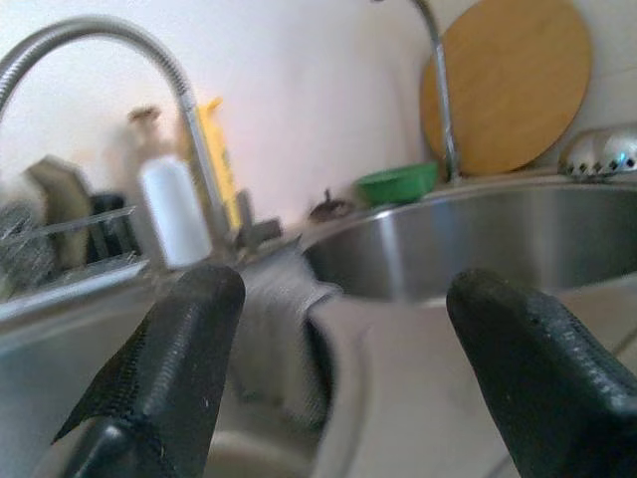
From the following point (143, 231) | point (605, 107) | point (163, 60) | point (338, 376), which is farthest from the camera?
point (605, 107)

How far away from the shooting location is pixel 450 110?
2.226 ft

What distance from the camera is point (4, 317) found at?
0.390 meters

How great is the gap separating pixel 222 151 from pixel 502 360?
50.3 cm

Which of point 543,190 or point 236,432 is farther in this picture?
point 543,190

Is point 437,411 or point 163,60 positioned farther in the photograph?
point 163,60

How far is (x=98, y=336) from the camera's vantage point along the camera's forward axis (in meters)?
0.402

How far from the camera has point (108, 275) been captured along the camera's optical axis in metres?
0.437

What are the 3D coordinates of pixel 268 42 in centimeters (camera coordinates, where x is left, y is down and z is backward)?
(7.9, -29.2, -60.1)

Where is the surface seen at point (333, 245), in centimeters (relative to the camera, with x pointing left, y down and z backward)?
(-1.7, 1.0, -55.2)

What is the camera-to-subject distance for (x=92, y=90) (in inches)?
18.74

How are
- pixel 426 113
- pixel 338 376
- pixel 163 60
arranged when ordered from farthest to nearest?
pixel 426 113, pixel 163 60, pixel 338 376

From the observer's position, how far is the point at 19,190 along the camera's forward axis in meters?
0.421

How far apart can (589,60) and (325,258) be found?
1.529 ft

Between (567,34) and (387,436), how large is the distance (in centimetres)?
65.3

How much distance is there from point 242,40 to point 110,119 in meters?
0.218

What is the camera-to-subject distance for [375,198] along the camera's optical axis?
641mm

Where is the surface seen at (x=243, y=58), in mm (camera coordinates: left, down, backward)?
(112, -259, -581)

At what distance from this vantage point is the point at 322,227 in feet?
1.920

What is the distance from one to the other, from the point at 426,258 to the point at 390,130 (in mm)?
271

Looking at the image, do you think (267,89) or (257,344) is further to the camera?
(267,89)

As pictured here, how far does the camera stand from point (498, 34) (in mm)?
647

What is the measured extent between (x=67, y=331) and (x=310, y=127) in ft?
1.442
